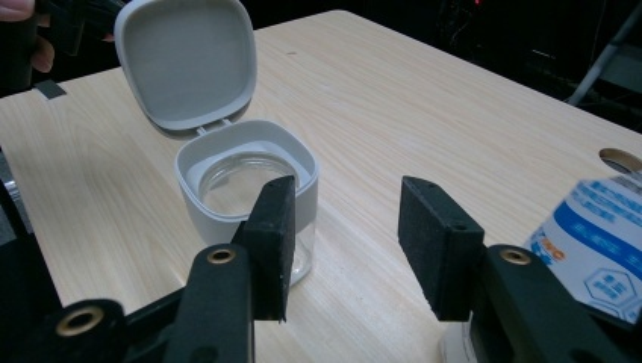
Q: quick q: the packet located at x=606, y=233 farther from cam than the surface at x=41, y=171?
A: no
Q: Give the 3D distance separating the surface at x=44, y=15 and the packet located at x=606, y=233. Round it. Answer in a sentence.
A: The surface at x=44, y=15 and the packet located at x=606, y=233 are 31 cm apart.
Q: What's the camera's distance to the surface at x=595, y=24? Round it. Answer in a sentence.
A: Relative to the camera, the surface at x=595, y=24 sits at a depth of 135 cm.
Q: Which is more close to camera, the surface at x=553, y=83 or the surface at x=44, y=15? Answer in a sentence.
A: When the surface at x=553, y=83 and the surface at x=44, y=15 are compared by distance to the camera, the closer is the surface at x=44, y=15.
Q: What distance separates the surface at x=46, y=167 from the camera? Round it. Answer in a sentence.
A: Seen from the camera, the surface at x=46, y=167 lies at a depth of 32 cm.
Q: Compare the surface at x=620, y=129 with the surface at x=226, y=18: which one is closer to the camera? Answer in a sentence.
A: Of the two, the surface at x=620, y=129 and the surface at x=226, y=18, the one nearest the camera is the surface at x=226, y=18.
